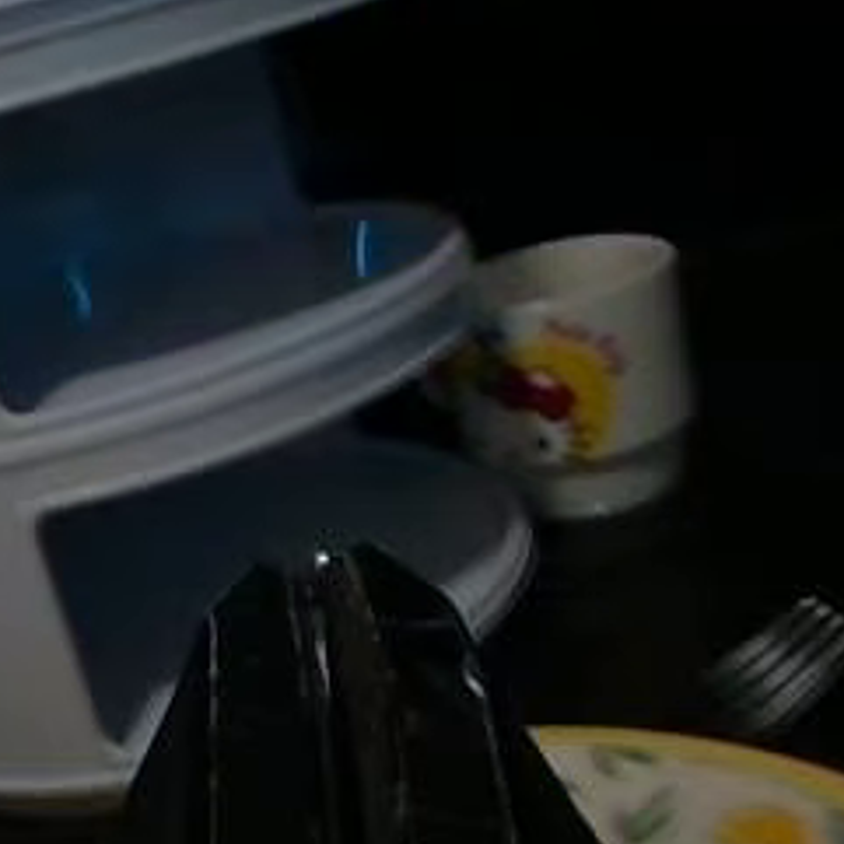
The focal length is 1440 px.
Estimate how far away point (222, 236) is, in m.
0.535
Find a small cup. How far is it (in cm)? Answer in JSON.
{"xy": [572, 390], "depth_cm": 47.6}
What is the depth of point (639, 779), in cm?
30.5
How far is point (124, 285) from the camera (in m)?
0.510
